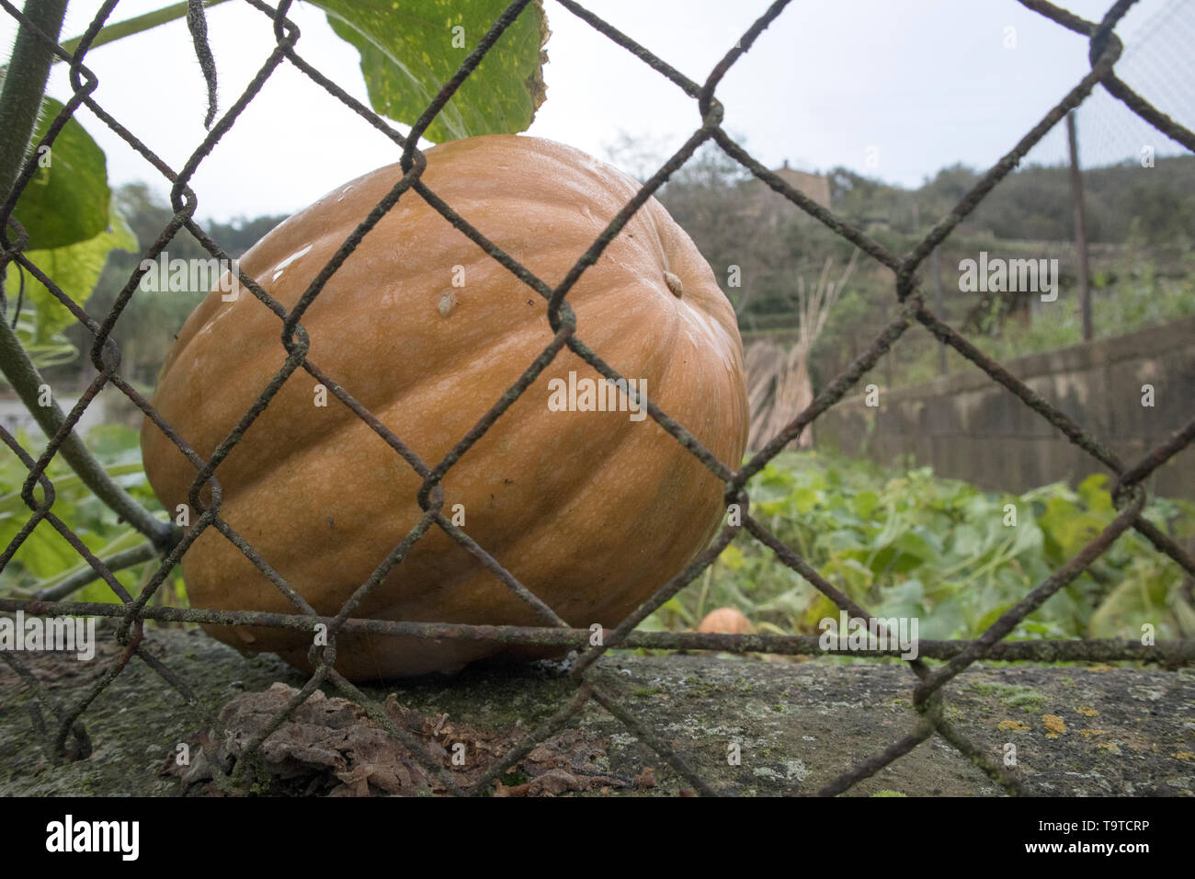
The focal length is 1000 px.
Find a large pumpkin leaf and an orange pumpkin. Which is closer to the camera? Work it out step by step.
Large pumpkin leaf: at (64, 187), depth: about 56.4 cm
Orange pumpkin: at (438, 389), depth: about 44.1 cm
Compare the depths: 44.1 < 56.4
Closer to the camera: orange pumpkin
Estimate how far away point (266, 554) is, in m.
0.46
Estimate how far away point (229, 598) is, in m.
0.48
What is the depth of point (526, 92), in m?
0.51
